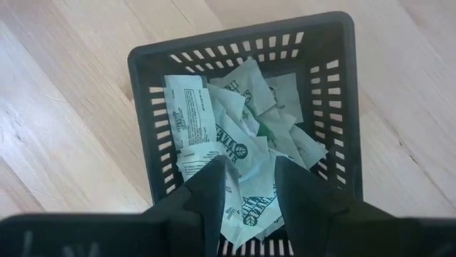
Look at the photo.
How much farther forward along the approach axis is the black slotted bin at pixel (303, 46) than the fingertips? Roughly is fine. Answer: Roughly 4cm.
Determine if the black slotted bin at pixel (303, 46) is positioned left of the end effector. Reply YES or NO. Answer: NO.
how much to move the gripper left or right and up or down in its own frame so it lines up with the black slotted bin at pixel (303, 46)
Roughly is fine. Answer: 3cm to the right, then 5cm up.
